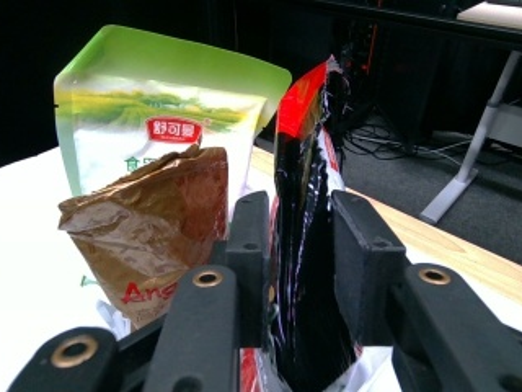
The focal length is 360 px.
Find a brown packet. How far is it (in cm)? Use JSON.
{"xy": [145, 226], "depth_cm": 17.3}
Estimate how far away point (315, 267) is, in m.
0.10
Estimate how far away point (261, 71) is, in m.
0.26
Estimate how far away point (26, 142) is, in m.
1.11
